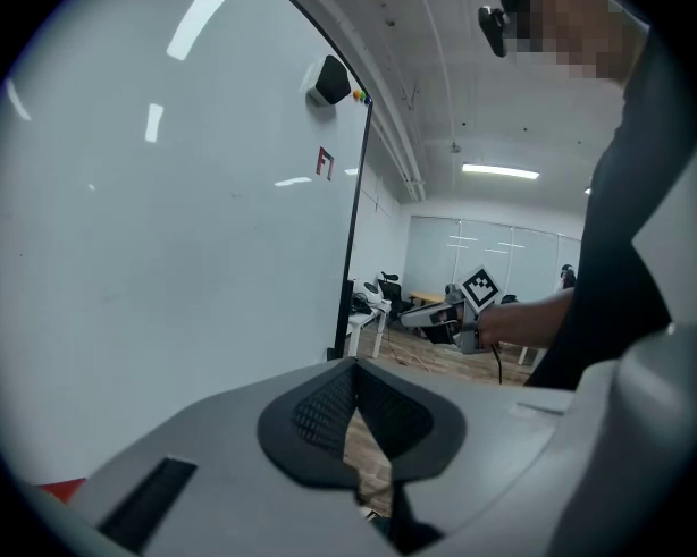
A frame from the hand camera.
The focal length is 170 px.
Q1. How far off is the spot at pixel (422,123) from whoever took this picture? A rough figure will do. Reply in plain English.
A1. I'd estimate 7ft.

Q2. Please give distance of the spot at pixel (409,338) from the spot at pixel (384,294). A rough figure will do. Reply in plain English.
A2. My estimate is 3ft.

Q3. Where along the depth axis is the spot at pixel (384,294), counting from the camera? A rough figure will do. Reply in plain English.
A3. It's roughly 10ft from the lens.

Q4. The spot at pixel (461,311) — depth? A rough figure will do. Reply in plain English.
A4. Somewhere near 1ft.

